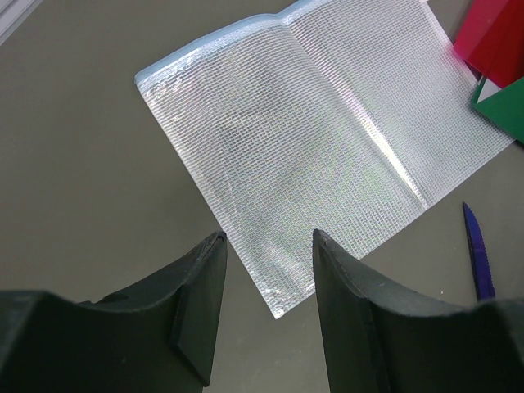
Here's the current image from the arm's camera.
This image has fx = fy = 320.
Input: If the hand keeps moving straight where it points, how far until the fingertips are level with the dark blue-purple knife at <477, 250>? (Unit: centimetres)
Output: 8.5 centimetres more.
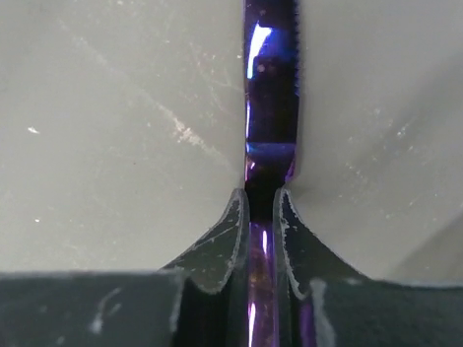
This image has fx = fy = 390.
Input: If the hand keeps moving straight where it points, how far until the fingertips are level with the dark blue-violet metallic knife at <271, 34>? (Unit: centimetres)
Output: 3.2 centimetres more.
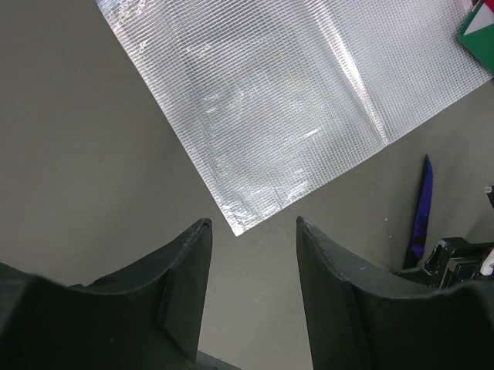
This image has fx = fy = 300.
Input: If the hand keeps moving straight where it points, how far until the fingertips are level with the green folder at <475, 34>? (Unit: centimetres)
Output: 20.6 centimetres more.
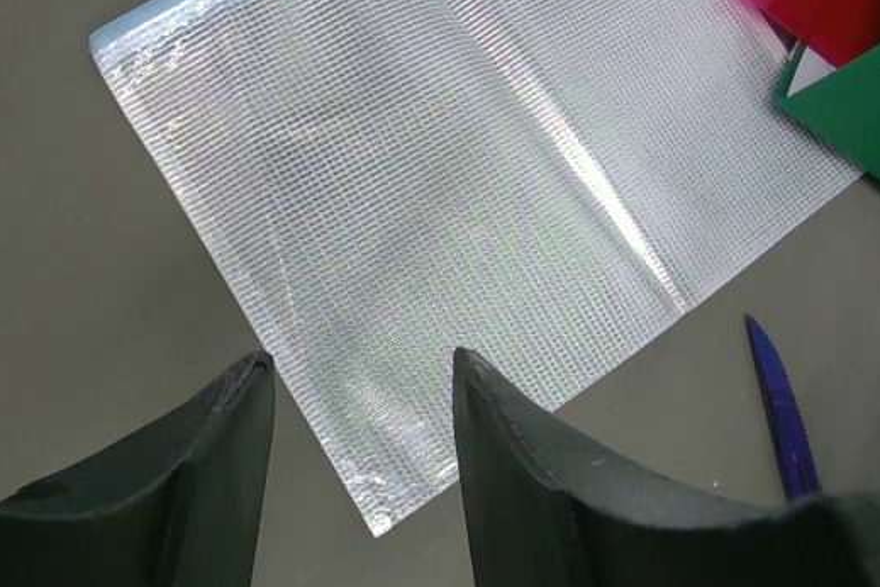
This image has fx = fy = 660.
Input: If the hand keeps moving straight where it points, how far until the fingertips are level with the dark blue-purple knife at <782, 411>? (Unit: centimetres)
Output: 7.9 centimetres more.
